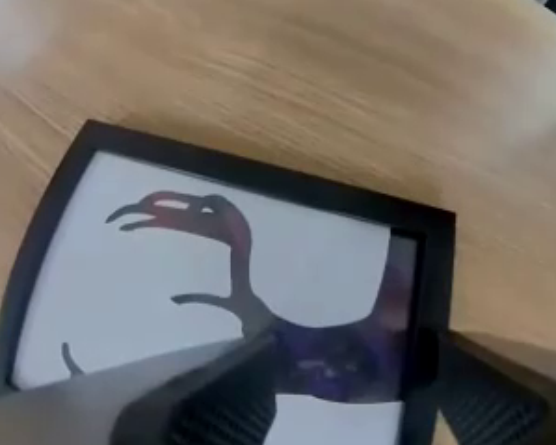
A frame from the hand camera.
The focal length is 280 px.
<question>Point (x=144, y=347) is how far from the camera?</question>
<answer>About 5.3 in.</answer>
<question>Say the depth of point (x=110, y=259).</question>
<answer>About 5.3 in.</answer>
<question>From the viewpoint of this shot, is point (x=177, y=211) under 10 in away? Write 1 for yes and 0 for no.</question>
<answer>1</answer>
